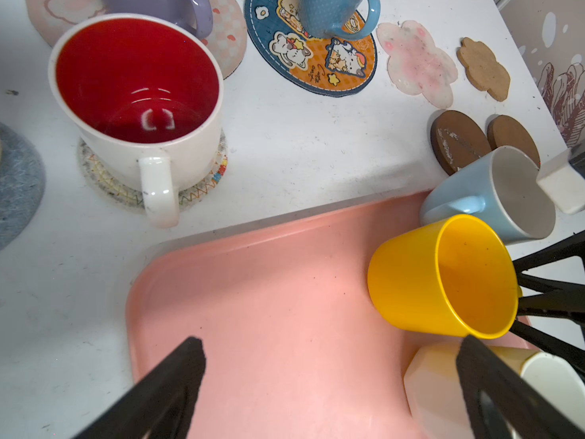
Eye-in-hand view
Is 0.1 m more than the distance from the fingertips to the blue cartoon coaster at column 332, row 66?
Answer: No
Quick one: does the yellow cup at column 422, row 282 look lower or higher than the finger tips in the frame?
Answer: Higher
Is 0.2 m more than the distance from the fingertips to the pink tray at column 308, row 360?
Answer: Yes
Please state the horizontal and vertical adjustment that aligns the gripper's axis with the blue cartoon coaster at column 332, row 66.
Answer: 0.004 m right / 0.070 m up
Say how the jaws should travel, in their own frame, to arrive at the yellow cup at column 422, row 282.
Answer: 0.069 m right / 0.056 m down / 0.088 m forward
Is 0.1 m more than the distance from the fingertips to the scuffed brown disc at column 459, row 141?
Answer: No
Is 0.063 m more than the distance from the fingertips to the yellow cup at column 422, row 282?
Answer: No
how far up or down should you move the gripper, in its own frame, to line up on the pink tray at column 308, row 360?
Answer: 0.125 m down
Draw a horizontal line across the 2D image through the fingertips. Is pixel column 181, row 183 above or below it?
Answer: Above
